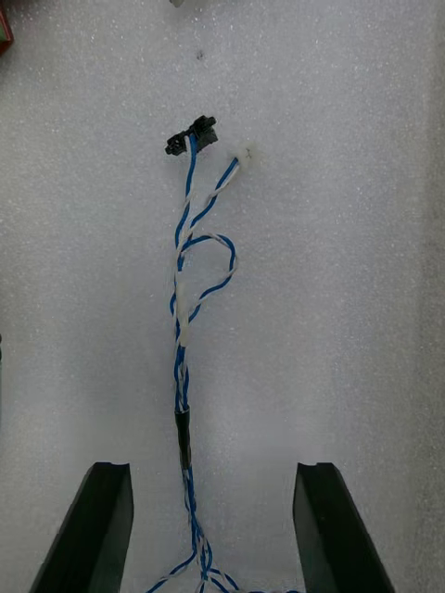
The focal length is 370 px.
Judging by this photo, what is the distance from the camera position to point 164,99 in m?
0.105

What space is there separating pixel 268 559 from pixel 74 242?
0.435 ft

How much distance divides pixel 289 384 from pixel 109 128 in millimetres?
97

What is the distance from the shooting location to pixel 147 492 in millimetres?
127

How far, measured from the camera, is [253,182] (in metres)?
0.109

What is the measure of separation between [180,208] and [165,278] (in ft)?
0.071

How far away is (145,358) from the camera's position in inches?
4.65

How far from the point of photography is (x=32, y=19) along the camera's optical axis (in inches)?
3.93

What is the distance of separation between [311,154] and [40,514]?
0.151m

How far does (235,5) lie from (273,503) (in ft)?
0.517

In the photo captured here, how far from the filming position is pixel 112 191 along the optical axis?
0.358 ft

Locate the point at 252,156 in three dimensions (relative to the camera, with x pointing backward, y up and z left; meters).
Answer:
(-0.108, 0.041, -0.011)

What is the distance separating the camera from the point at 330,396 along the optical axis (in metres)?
0.121

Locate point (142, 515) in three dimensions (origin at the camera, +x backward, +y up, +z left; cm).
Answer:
(-12.8, -7.8, 2.6)

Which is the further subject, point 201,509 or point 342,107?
point 201,509

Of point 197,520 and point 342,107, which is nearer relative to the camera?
point 342,107

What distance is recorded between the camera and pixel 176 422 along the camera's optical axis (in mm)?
122

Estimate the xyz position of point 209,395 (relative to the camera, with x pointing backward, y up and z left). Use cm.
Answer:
(-12.1, -3.3, 0.2)

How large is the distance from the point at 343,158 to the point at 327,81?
0.073ft

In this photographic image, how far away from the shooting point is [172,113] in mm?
105
